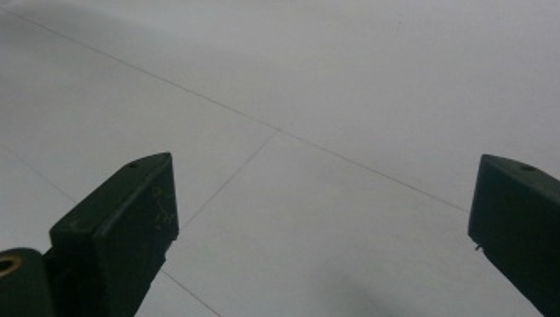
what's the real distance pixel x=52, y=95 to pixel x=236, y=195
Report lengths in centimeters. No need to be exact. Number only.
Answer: 16
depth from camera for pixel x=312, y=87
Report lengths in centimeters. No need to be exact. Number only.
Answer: 22
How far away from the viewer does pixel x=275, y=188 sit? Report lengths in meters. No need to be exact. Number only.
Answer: 0.17
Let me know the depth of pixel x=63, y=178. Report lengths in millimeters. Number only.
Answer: 192
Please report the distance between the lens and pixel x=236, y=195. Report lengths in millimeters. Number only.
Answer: 174
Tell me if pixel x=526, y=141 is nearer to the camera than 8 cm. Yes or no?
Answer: No.
